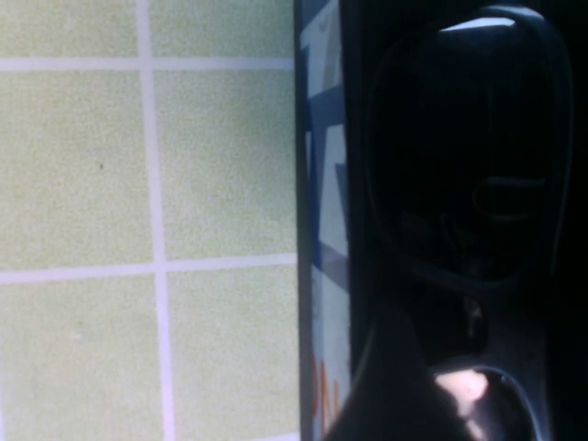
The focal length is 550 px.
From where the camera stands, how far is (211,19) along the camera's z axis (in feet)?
0.43

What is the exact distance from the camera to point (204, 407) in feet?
0.47

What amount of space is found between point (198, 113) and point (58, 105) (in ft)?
0.10

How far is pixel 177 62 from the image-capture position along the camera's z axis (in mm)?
132

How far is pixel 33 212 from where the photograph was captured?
13.0 centimetres

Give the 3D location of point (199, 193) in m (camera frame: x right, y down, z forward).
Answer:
(-0.021, -0.008, 0.136)

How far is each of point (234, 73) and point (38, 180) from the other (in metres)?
0.05

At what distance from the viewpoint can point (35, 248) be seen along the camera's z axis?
0.428ft

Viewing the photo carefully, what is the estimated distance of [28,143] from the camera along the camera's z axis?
0.13 metres

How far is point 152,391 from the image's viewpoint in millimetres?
140

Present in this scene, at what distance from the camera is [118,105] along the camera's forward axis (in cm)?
13.0

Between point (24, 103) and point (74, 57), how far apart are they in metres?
0.01

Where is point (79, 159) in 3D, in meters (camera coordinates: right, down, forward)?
(-0.048, -0.016, 0.130)
